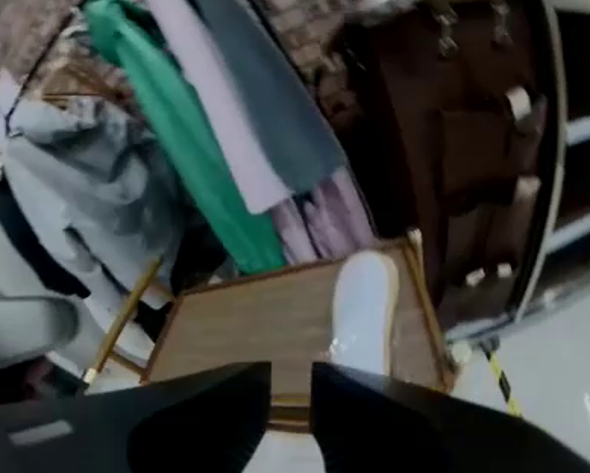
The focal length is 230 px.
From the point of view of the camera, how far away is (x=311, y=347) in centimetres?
37.3

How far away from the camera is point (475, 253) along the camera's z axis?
0.46 metres

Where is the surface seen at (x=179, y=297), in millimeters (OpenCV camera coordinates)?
(-361, 189, 657)

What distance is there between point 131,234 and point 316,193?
0.61 meters

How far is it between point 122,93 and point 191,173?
658 millimetres

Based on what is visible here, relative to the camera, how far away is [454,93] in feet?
0.96

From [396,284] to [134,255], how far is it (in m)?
0.74

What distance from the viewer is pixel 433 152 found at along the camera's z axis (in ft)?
1.18

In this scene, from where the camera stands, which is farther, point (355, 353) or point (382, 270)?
point (382, 270)

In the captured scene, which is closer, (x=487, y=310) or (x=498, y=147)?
(x=498, y=147)

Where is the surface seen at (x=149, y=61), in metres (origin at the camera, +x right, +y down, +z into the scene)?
(-0.252, -0.310, 0.309)

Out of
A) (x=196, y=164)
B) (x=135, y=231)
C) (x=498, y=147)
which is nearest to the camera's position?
(x=498, y=147)

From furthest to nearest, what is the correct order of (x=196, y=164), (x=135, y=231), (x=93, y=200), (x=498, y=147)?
(x=135, y=231), (x=93, y=200), (x=196, y=164), (x=498, y=147)

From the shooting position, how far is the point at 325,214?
56.5 cm

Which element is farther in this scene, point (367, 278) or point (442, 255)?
point (442, 255)

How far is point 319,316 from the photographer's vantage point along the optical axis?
41.5 centimetres

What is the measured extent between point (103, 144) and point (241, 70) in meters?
0.63

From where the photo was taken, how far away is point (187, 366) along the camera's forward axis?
0.45 meters

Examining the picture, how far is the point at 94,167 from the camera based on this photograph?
59.2 cm

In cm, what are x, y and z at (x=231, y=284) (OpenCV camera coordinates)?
(-17.1, 12.7, 59.1)

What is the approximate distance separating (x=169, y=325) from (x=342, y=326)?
0.50m

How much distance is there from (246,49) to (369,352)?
0.48 m

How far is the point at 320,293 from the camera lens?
45.2 cm
